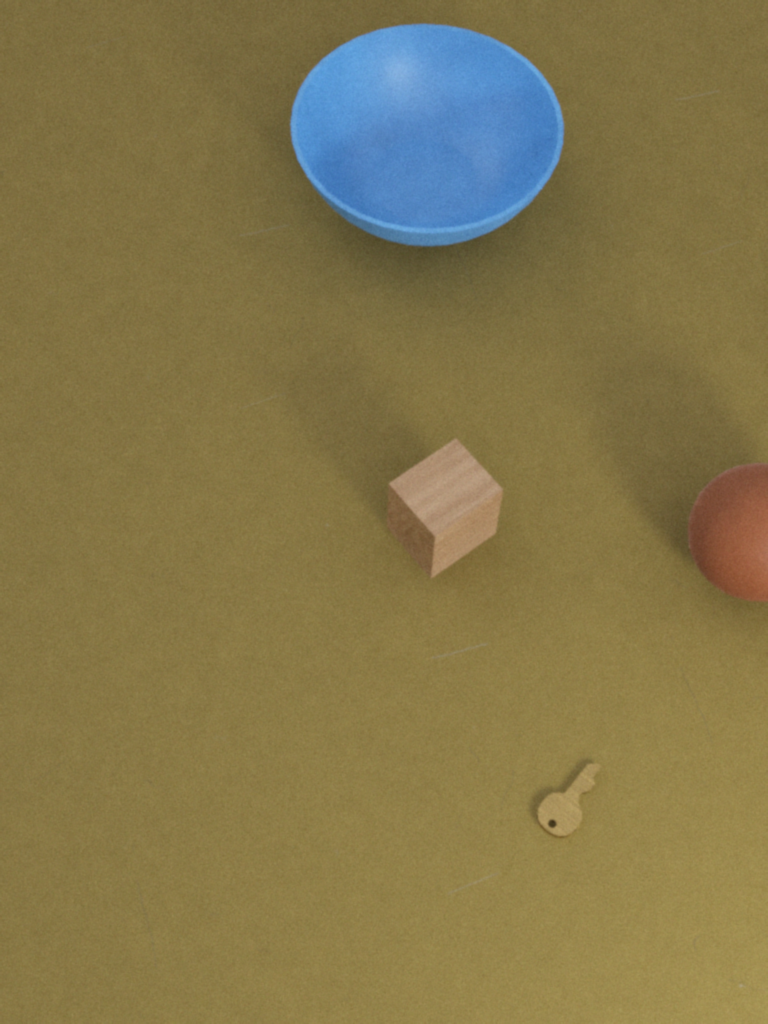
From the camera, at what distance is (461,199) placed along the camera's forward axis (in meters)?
0.86

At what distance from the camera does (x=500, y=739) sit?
714 millimetres

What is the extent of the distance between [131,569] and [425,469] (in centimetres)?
15.5

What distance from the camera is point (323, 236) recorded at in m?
0.85

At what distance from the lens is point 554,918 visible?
2.216 ft

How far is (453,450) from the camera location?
73.4 centimetres

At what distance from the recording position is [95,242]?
2.777 ft

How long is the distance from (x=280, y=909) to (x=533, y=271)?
375 mm

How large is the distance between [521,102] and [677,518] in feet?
0.85

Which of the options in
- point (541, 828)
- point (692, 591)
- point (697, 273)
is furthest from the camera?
point (697, 273)

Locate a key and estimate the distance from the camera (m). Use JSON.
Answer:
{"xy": [566, 805], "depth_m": 0.696}

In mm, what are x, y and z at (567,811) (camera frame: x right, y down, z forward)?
(84, 137, 695)

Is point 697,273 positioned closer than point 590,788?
No

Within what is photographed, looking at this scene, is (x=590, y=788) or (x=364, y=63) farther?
(x=364, y=63)

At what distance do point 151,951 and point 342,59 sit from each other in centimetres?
49.1

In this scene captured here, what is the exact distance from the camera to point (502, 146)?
868 millimetres

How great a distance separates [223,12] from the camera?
0.93m

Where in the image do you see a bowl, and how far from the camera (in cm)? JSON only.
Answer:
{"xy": [426, 133], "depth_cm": 88.1}

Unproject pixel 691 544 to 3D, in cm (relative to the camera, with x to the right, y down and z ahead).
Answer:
(14.8, 1.6, 72.8)
